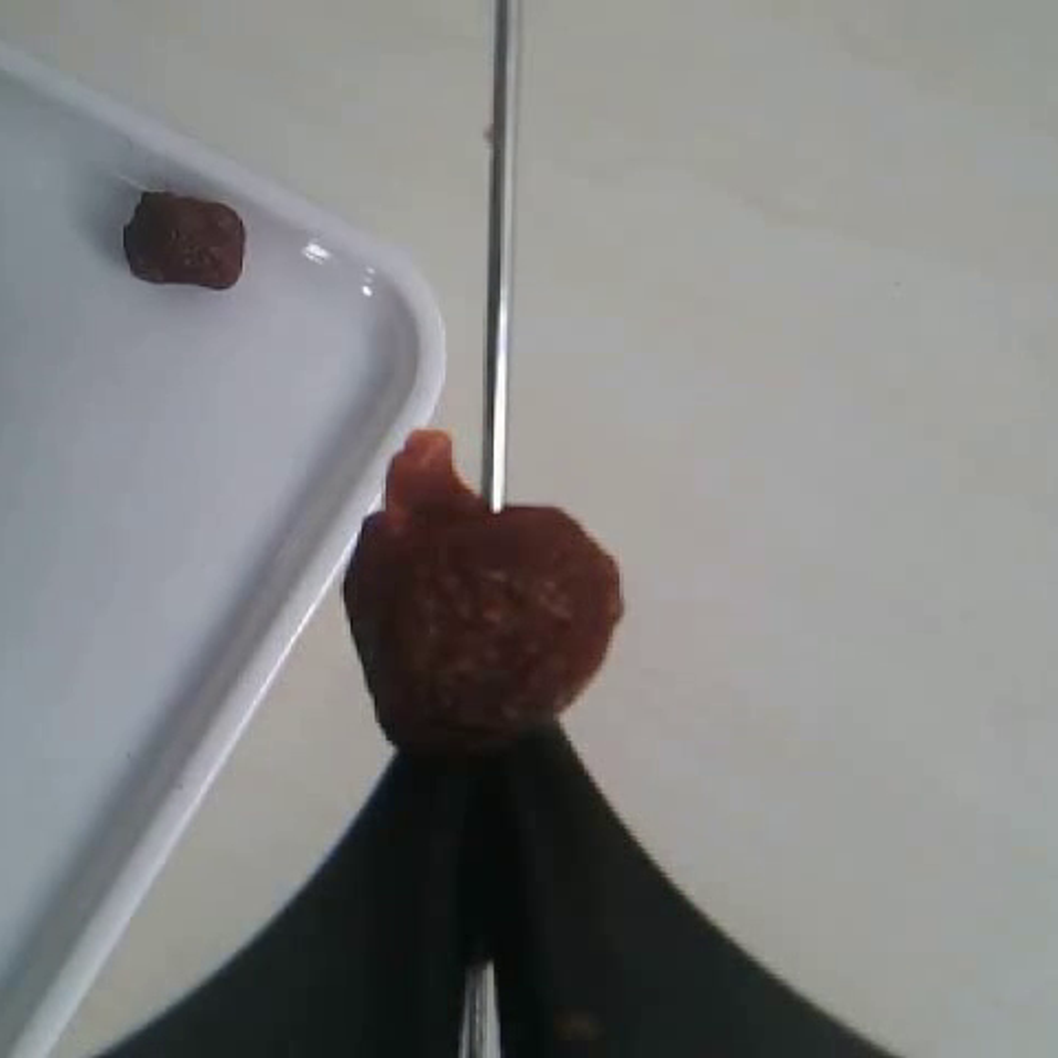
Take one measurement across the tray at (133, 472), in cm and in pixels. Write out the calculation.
Actual size ≈ 19.0 cm
Edge pixels: (110, 102), (110, 948)
Apparent size = 948 - 102 = 846 px
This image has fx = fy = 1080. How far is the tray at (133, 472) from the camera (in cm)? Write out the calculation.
Distance from the camera = focal length × actual size / apparent size = 1080 × 19.0 / 846 = 24.3 cm
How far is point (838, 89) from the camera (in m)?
0.25
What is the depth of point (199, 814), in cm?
23.1
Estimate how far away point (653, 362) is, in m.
0.24
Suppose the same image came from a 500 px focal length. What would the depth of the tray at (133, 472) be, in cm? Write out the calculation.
Distance from the camera = focal length × actual size / apparent size = 500 × 19.0 / 846 = 11.2 cm
